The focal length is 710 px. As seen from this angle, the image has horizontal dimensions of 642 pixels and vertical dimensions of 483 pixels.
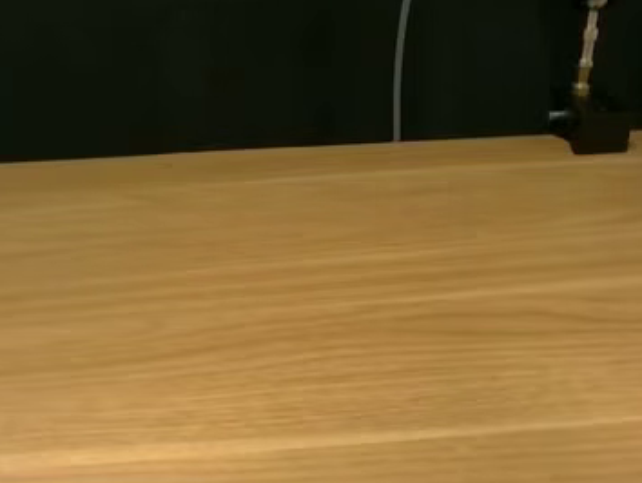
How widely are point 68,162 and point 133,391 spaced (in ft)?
1.041

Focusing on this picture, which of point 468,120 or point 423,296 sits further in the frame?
point 468,120

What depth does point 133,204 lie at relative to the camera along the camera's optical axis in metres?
0.522

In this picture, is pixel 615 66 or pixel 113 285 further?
pixel 615 66

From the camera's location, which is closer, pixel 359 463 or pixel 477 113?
pixel 359 463

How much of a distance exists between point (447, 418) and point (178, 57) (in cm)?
47.1

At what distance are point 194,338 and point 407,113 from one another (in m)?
0.410

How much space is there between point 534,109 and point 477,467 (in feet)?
1.636

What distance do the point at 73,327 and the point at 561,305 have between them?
0.887 feet

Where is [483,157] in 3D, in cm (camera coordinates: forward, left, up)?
(58.5, -13.2, 6.8)

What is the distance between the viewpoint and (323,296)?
408 millimetres

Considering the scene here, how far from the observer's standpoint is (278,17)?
0.660m

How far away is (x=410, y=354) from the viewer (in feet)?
1.182

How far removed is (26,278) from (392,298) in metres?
0.224

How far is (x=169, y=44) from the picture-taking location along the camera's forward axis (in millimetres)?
662

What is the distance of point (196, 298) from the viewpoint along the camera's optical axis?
0.408m

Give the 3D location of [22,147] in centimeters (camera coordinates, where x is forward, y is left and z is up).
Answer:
(69.6, 29.4, 9.2)

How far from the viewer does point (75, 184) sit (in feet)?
1.830

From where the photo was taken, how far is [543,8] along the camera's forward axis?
0.670m

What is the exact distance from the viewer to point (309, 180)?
55.1 cm

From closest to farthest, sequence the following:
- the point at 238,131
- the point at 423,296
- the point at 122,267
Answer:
the point at 423,296 → the point at 122,267 → the point at 238,131

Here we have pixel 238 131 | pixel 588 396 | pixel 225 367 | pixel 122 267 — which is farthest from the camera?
pixel 238 131

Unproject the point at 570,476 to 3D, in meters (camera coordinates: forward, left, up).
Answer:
(0.287, -0.102, -0.096)
